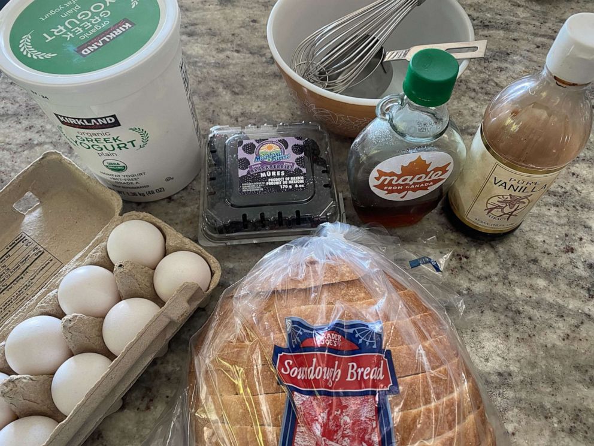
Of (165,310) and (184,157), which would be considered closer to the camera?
(165,310)

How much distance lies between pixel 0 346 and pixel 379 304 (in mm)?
409

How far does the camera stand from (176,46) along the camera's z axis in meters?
0.51

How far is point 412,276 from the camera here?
1.90 ft

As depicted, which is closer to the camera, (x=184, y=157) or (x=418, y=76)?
(x=418, y=76)

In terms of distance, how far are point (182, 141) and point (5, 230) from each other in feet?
0.92

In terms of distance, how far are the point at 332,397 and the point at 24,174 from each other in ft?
1.61

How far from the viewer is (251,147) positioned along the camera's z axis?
652 millimetres

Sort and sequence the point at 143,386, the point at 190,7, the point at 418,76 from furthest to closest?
the point at 190,7
the point at 143,386
the point at 418,76

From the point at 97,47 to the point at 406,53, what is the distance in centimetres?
37

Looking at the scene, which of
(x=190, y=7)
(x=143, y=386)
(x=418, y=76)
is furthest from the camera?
(x=190, y=7)

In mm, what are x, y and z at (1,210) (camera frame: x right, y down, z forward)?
(-397, -16, 637)

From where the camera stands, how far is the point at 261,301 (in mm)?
502

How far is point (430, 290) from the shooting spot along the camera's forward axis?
0.58 meters

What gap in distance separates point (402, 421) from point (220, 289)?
11.6 inches

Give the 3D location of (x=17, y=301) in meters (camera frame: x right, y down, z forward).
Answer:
(-0.36, 0.10, 0.61)

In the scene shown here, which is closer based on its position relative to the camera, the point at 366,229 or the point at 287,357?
the point at 287,357

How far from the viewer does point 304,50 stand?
0.72 meters

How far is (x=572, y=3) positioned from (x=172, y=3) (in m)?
0.75

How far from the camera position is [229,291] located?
0.56 meters

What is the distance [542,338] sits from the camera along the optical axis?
0.59 metres

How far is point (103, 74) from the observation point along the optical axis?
469 mm

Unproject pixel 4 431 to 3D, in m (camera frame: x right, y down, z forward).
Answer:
(-0.28, 0.20, 0.46)
